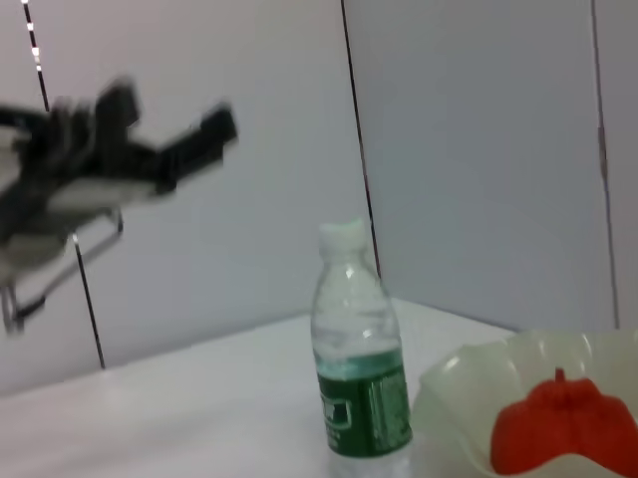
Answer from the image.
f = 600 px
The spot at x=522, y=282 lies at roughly 643 mm from the camera.
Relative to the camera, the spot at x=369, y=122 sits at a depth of 834 mm.
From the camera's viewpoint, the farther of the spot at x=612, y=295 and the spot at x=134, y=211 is the spot at x=134, y=211.
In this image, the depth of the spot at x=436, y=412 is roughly 419 mm.
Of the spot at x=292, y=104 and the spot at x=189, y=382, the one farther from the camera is the spot at x=292, y=104.
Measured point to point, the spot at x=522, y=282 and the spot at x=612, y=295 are 107 mm apart.
